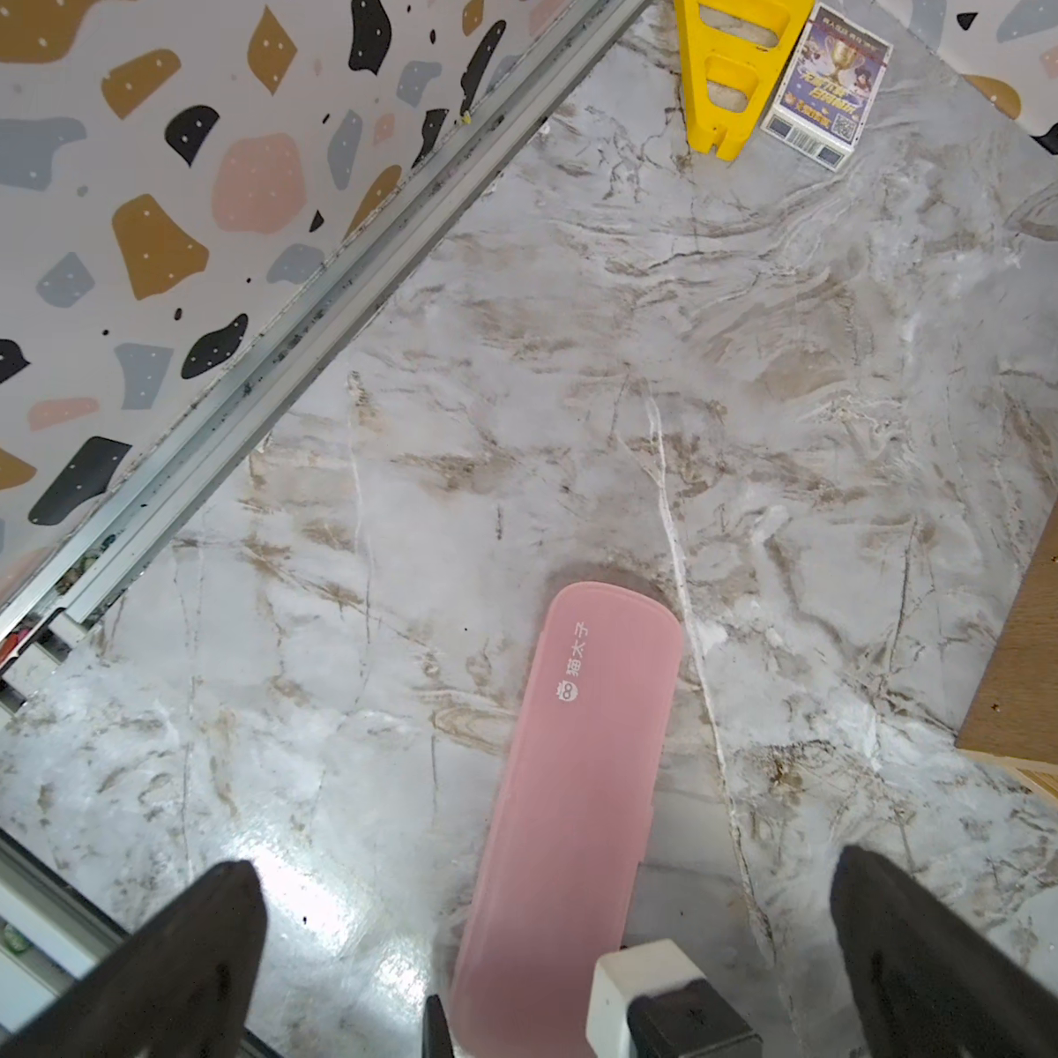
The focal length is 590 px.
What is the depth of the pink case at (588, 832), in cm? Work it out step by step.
Actual size: about 8.0 cm
Edges: (495, 809), (645, 847)
Size in pixels = sqrt((645 - 495)^2 + (847 - 809)^2) = 155 px
Depth = focal length * actual size / size in pixels = 590 * 8.0 / 155 = 30.5 cm
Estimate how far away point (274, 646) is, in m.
0.30
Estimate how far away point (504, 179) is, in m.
0.36
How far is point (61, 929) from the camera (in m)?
0.27
